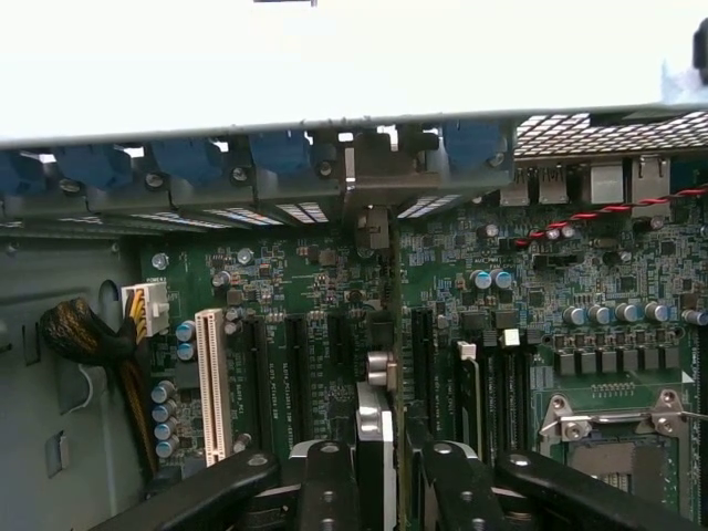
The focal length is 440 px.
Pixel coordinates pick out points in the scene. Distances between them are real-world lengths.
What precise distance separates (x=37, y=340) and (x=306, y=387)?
0.378ft

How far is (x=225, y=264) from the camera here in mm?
215

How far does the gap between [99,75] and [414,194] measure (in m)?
0.075

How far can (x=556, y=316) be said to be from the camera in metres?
0.217

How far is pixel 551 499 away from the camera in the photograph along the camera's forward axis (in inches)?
3.49

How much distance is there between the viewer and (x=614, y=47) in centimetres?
6.3

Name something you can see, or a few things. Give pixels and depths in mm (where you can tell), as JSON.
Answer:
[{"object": "gpu", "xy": [378, 383]}, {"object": "green board", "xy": [288, 299], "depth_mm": 216}, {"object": "blue clips", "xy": [187, 162], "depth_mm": 92}]

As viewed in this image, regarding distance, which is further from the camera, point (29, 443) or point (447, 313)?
point (447, 313)

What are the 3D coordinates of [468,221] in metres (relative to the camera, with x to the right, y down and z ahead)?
(0.057, -0.024, 0.214)

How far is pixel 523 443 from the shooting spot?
0.218m

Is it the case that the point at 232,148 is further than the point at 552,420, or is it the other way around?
the point at 552,420

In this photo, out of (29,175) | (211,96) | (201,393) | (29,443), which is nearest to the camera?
(211,96)

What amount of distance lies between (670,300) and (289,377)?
196 mm

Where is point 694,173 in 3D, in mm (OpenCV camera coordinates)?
(165, -47, 208)

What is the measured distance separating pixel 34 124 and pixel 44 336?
0.113 metres

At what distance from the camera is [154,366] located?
8.53 inches

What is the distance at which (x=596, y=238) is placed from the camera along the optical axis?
0.706 feet

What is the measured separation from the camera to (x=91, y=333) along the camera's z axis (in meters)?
0.150
